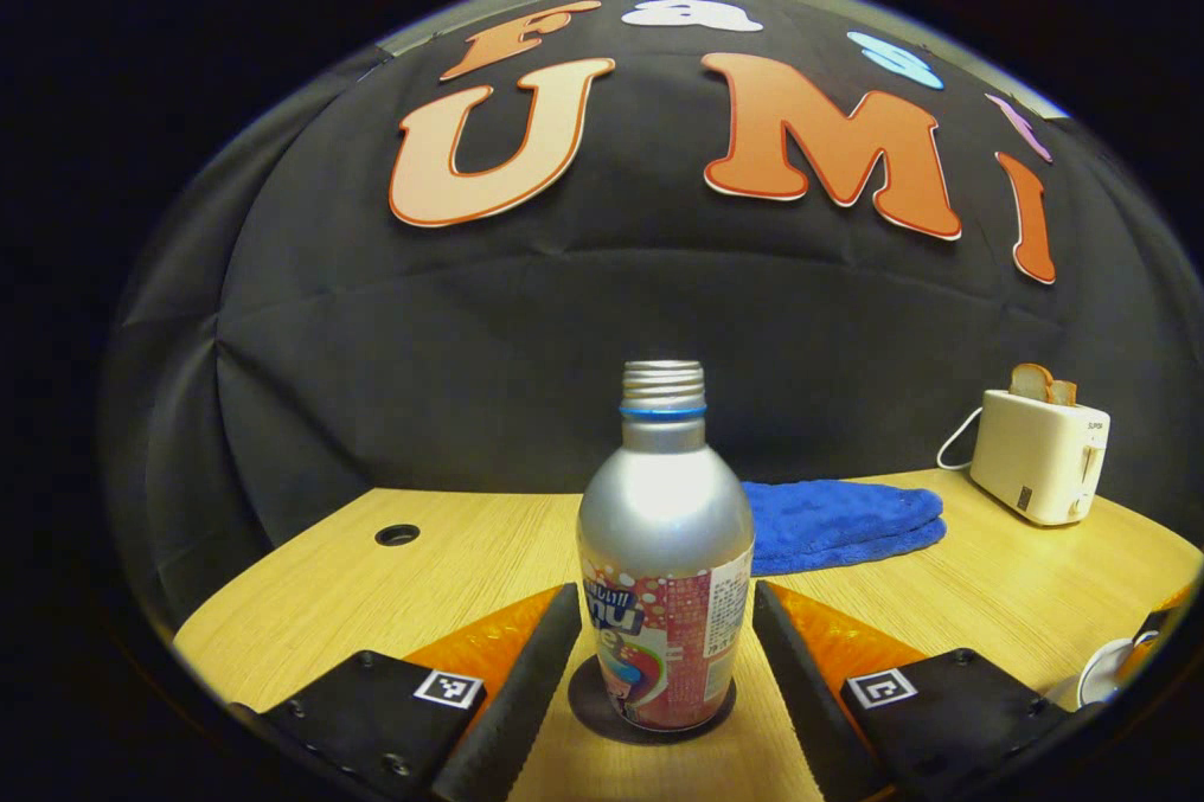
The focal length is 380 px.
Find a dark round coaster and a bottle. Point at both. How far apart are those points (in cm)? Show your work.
Dark round coaster: at (588, 685), depth ≈ 15.1 cm
Bottle: at (666, 517), depth ≈ 9.6 cm
Offset across the image ≈ 12.7 cm
Depth offset = 15.1 - 9.6 = 5.5 cm
Distance = sqrt(offset across the image^2 + depth offset^2) = sqrt(12.7^2 + 5.5^2) = 13.8 cm
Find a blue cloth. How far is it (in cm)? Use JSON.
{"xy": [830, 523], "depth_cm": 31.3}
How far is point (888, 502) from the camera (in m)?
0.325
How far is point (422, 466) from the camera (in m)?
0.415
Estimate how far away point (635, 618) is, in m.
0.098
